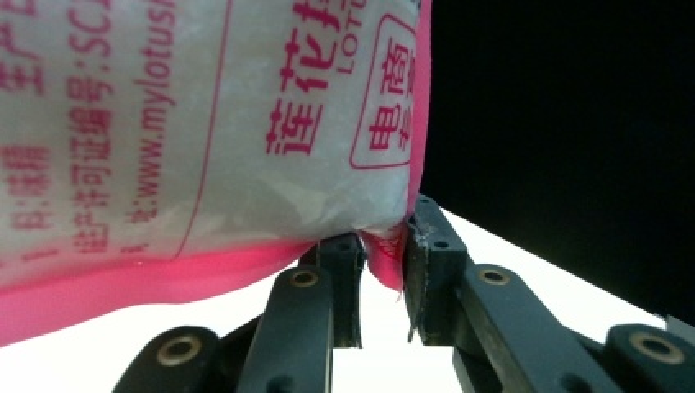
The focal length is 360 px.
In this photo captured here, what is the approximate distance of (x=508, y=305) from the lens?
0.207 feet

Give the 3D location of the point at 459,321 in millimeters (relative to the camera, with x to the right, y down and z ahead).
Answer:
(24, 27, 76)

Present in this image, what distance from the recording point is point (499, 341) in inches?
2.22

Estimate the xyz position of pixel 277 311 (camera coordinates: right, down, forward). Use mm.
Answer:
(-12, 20, 61)

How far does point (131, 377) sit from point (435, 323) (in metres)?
0.06

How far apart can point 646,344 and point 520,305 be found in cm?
1.9

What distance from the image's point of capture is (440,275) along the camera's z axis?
0.08 meters

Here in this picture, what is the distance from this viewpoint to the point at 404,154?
80mm

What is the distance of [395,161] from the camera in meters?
0.08

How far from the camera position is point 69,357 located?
0.524 feet

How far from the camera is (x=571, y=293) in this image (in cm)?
24.7

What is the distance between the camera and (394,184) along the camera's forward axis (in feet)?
0.27

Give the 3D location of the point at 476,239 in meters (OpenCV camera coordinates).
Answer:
(0.105, 0.035, 0.289)

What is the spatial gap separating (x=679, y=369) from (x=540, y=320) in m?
0.02

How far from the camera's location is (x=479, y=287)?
68mm
